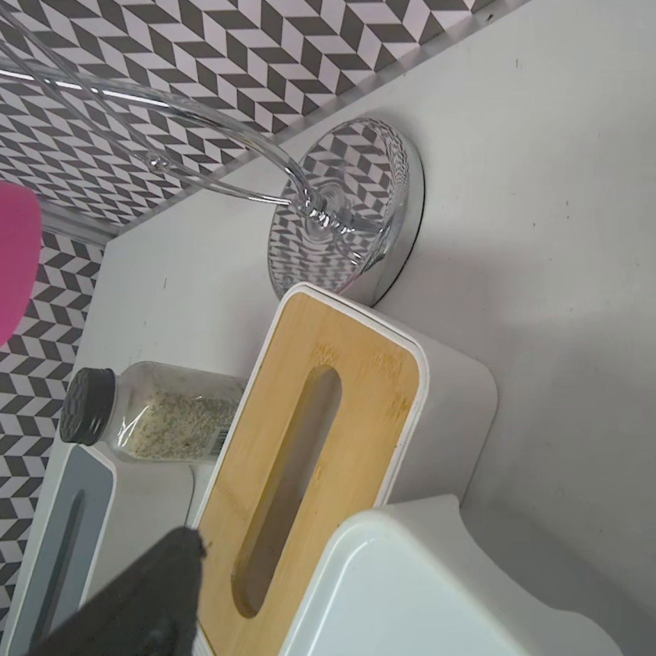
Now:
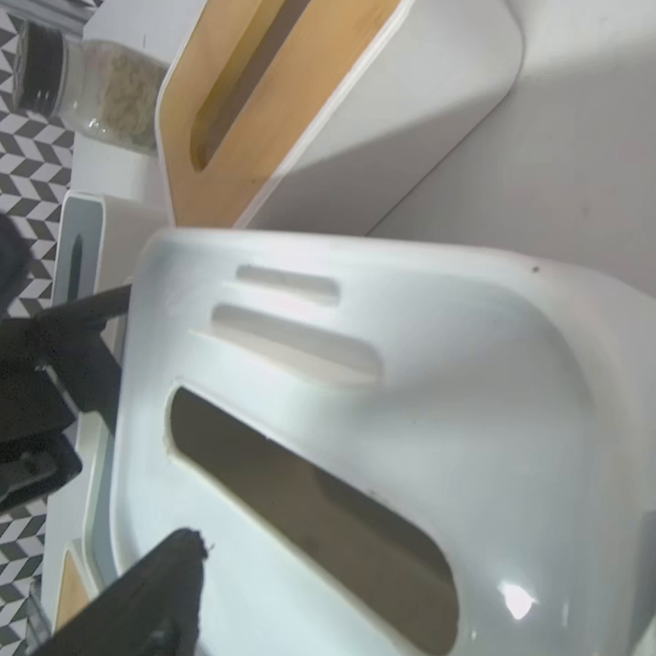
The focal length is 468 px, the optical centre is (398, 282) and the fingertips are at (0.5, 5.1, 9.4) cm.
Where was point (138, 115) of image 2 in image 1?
[163, 443]
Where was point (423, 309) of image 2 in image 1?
out of view
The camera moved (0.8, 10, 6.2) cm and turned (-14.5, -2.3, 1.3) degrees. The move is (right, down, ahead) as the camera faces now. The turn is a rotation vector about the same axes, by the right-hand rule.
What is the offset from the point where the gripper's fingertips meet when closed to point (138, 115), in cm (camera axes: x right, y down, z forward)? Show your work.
Same point in image 1: (163, 443)
Lens distortion: small, but non-square pixels can throw off triangulation
Depth ≈ 26.3 cm
Right of the camera ≈ -14.8 cm
Down from the camera ≈ -8.8 cm
From the fingertips = (right, down, depth) - fingertips = (-14.8, -8.8, 26.3) - (0.5, 5.1, 9.4) = (-15.3, -13.9, 16.9) cm
If I closed now, would that point be between the fingertips? no
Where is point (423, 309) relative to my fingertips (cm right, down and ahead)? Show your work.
Same point in image 1: out of view, so can't triangulate
Depth ≈ 10.0 cm
Right of the camera = (x - centre x) · depth / focal length = (423 - 398) · 10.0 / 468 = 0.5 cm
Down from the camera = (y - centre y) · depth / focal length = (309 - 282) · 10.0 / 468 = 0.6 cm
From the fingertips = (right, down, depth) - fingertips = (0.5, 0.6, 10.0) - (0.5, 5.1, 9.4) = (0.0, -4.5, 0.6) cm
If I closed now, would that point be between the fingertips? no
